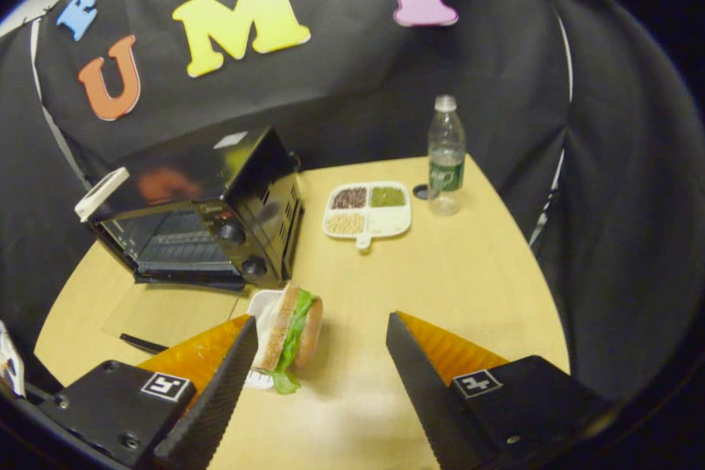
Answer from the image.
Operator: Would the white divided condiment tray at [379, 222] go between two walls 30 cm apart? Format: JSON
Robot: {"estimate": true}
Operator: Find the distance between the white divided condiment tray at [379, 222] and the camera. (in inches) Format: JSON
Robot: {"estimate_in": 17.8}
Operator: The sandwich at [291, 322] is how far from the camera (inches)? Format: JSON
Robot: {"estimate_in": 8.7}
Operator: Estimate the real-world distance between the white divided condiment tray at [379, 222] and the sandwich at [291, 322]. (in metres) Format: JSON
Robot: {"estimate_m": 0.281}
